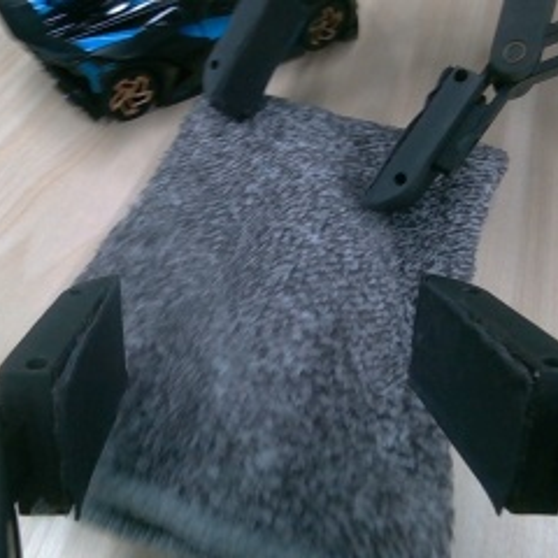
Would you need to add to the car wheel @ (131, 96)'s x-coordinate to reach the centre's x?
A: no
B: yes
B
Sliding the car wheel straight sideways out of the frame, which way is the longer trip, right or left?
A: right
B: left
A
